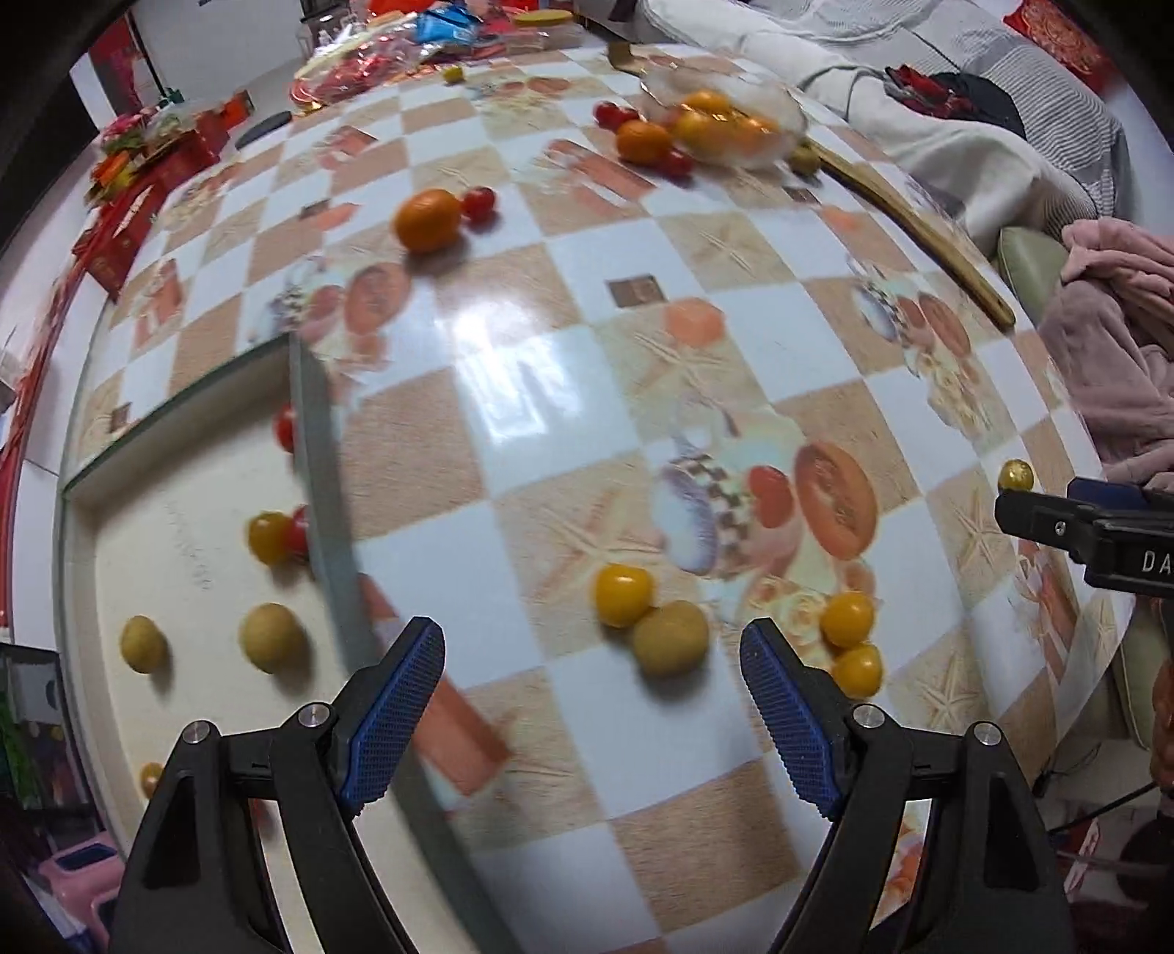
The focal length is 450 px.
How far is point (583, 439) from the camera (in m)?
0.18
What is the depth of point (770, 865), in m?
0.13
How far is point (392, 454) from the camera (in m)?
0.17
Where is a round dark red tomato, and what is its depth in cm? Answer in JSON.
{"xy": [283, 425], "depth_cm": 15.7}
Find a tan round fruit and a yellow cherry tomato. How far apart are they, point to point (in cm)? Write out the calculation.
Tan round fruit: pixel (670, 641), depth: about 13.6 cm
Yellow cherry tomato: pixel (621, 588), depth: about 14.5 cm
Difference across the image: about 2.2 cm
Depth difference = 14.5 - 13.6 = 0.9 cm
Distance = sqrt(difference across the image^2 + depth difference^2) = sqrt(2.2^2 + 0.9^2) = 2.4 cm
